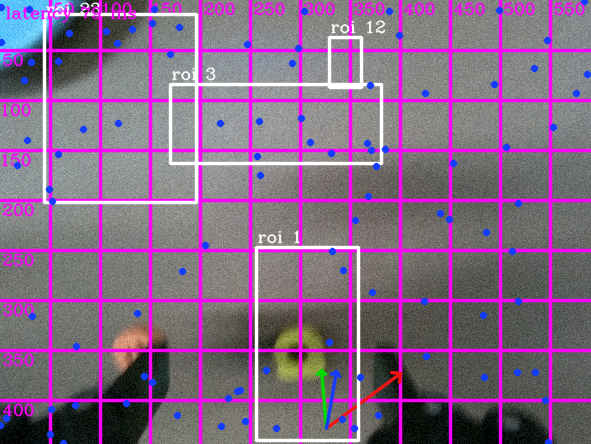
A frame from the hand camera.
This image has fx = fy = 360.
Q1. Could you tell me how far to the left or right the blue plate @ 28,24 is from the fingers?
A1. 10.5 cm to the left

